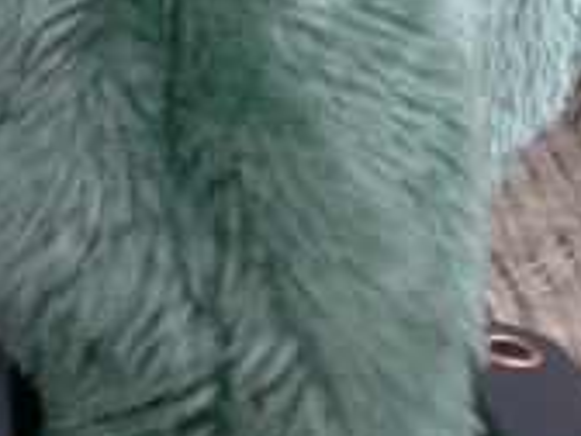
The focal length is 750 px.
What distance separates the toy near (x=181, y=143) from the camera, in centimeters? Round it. That's 6 centimeters.
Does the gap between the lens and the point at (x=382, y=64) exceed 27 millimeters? Yes
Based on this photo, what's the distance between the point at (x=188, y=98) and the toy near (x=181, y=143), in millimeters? Just about 4 millimeters.
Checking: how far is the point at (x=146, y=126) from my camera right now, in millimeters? The depth is 63 millimeters.
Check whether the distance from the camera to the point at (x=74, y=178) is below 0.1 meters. Yes
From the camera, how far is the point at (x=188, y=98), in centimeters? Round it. The point at (x=188, y=98) sits about 6 centimeters away.
